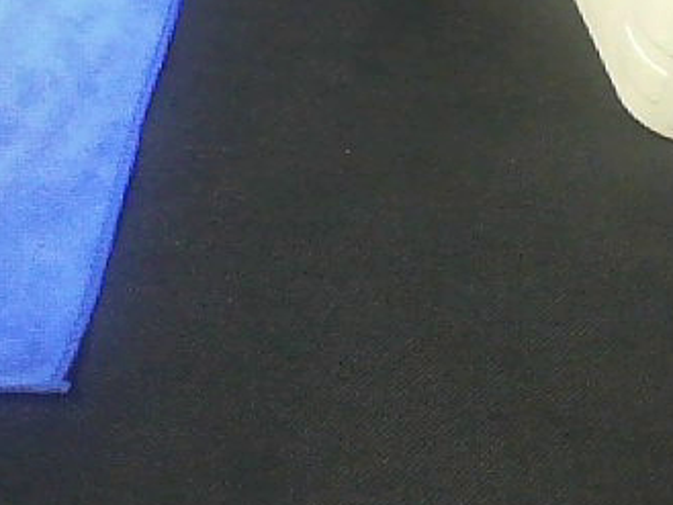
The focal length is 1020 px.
camera range to the point at (436,497): 14.3 in
the point at (626,95) camera distance: 17.8 in
distance from the point at (123,225) to the point at (626,95): 8.9 in
real distance the point at (612,142) to the point at (336,189): 4.9 in
the point at (123,225) observed depth: 16.3 in
the point at (410,80) distance from lens: 18.1 in
camera depth of the point at (336,189): 16.9 in
viewer distance to the point at (150,264): 16.0 in
